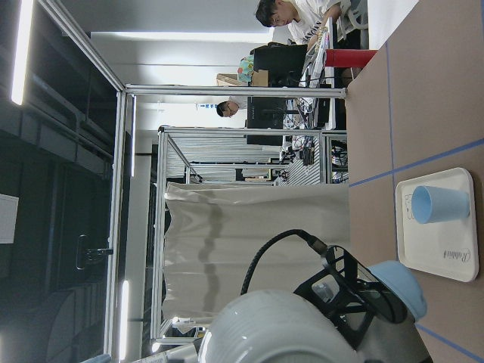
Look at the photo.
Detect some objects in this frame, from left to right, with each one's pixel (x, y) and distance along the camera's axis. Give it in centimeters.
1. beige curtain: [214, 234], 196.6 cm
2. black computer monitor: [284, 63], 219.4 cm
3. red cylinder: [339, 58], 129.6 cm
4. white rectangular tray: [448, 249], 73.0 cm

